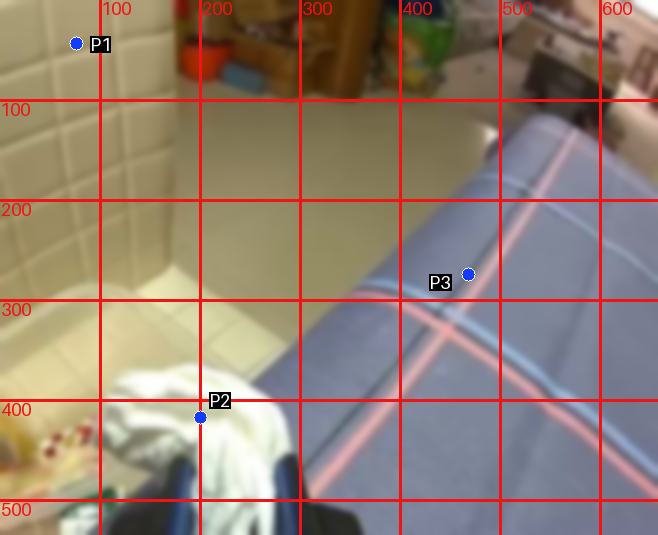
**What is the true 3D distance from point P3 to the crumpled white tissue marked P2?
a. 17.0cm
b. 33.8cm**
a.

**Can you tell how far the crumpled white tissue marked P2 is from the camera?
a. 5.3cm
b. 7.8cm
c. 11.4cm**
c.

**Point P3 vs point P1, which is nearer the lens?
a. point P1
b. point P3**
b.

